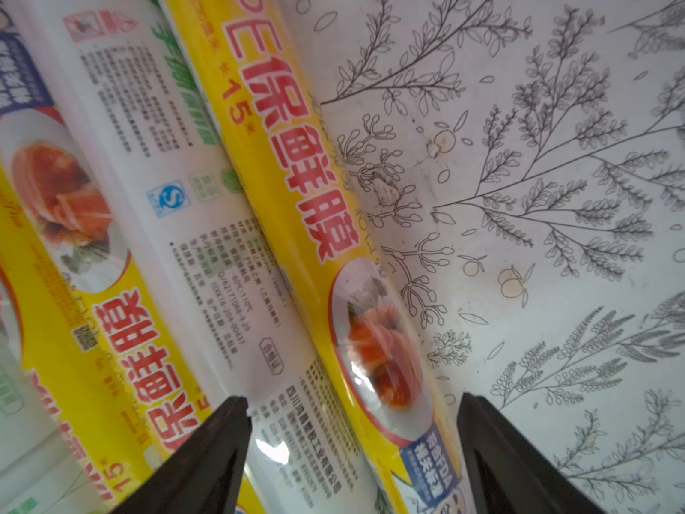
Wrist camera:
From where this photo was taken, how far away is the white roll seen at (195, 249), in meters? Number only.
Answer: 0.104
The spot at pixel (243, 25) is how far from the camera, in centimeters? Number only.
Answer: 9.4
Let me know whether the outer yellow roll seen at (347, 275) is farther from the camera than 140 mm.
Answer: No.
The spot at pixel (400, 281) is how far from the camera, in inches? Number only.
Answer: 5.5
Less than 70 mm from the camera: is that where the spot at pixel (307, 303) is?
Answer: No.
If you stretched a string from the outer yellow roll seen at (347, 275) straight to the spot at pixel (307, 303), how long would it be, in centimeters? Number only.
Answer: 1.9
